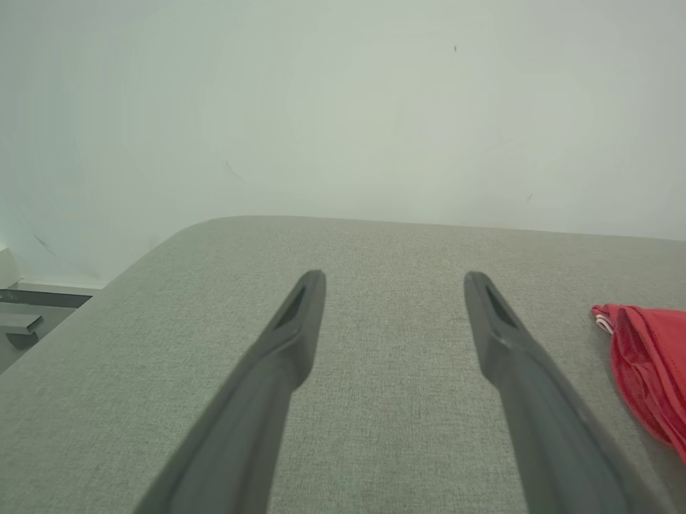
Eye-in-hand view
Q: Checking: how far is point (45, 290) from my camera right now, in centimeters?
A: Estimated at 90.6 centimeters.
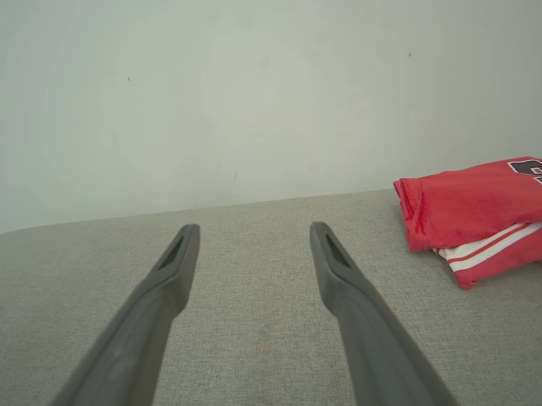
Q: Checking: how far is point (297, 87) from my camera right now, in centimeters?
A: Estimated at 59.6 centimeters.
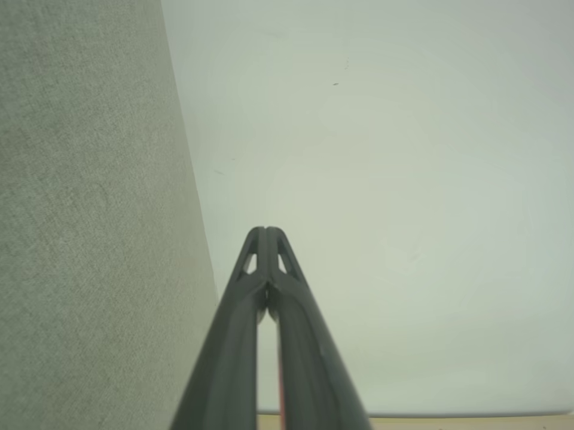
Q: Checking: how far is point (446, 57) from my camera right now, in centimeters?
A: Estimated at 49.3 centimeters.
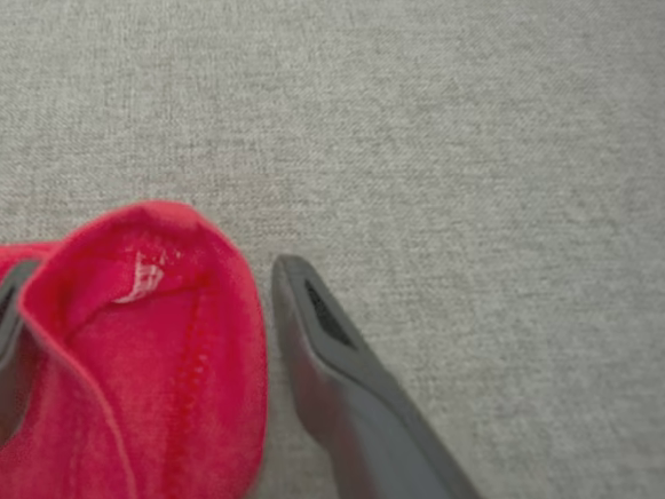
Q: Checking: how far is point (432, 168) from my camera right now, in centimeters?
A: Estimated at 13.5 centimeters.
